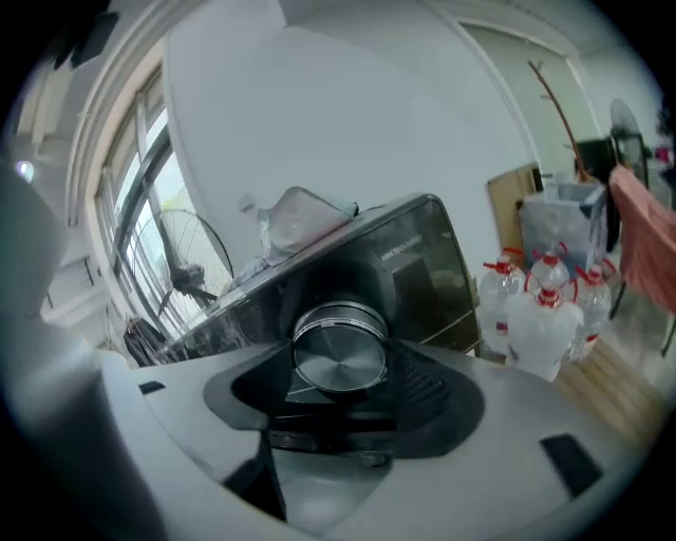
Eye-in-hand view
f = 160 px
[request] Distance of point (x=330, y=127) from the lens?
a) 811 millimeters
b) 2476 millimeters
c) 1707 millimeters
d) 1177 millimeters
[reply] a
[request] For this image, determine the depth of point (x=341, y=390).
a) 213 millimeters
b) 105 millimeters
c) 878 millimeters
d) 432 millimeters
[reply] b
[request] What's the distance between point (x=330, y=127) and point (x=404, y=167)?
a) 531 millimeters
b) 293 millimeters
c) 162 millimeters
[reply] a
